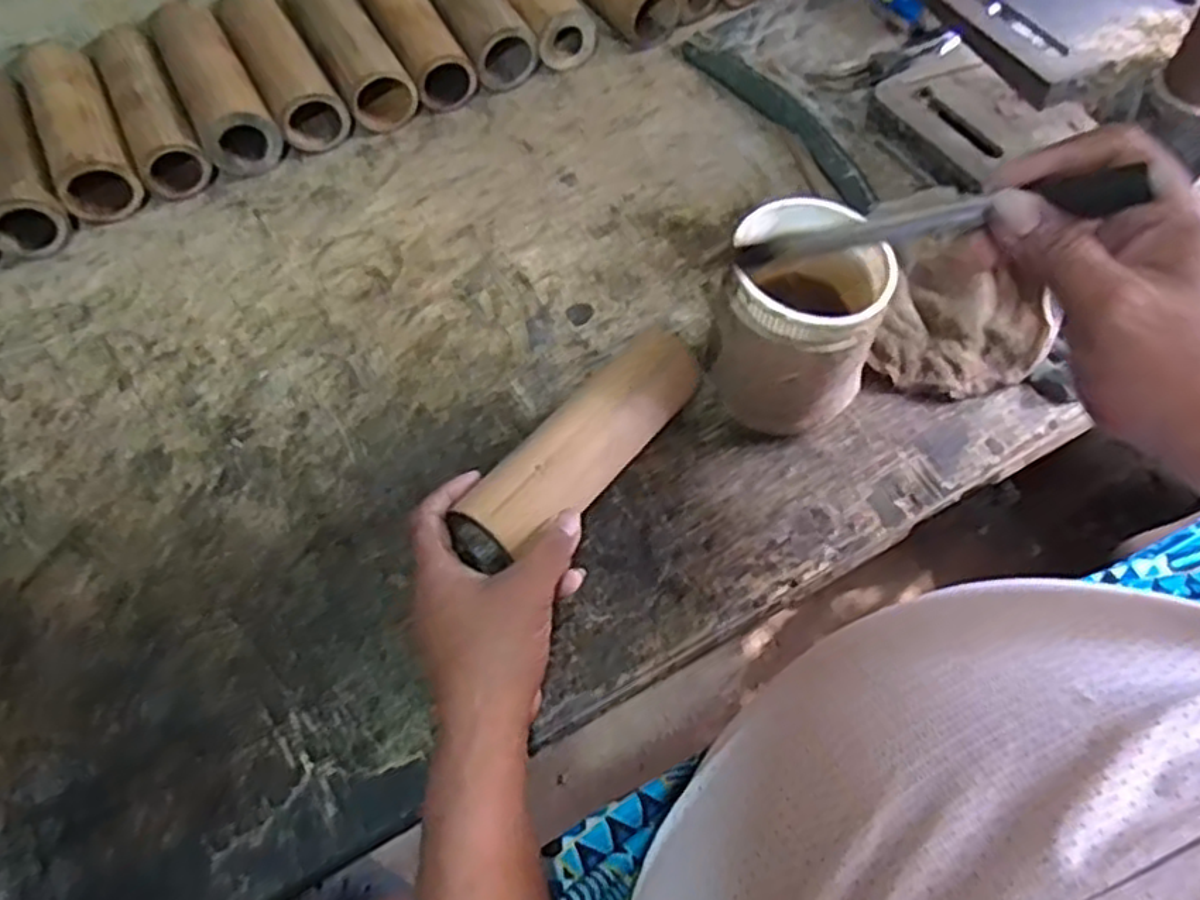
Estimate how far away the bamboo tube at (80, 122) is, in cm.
67.5
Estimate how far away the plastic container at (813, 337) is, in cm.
53.9
